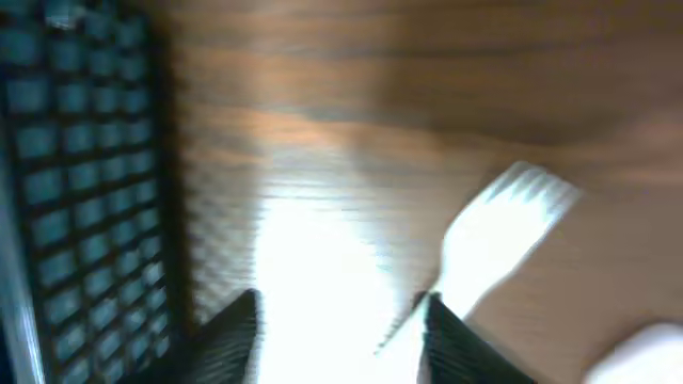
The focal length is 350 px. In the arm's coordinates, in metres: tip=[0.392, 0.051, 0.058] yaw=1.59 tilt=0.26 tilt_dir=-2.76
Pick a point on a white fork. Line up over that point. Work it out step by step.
White fork: at (498, 218)
Where the gripper would land: (352, 240)
Error right in the picture ≈ 0.063 m
Error up in the picture ≈ 0.013 m
Picture right, in the arm's axes = (cos(yaw), sin(yaw)) = (cos(1.59), sin(1.59)) = (-0.019, 1.000)
Picture up, in the arm's axes = (-sin(yaw), cos(yaw)) = (-1.000, -0.019)
Move = error right × picture right + error up × picture up = 0.063 × (-0.019, 1.000) + 0.013 × (-1.000, -0.019) = (-0.014, 0.063) m
Goal = tip + move = (0.392, 0.051) + (-0.014, 0.063) = (0.378, 0.114) m
Distance to move = √((-0.014)² + 0.063²) = 0.065 m
Already lined up (within 0.02 m)? 0.065 ≥ 0.02, so no
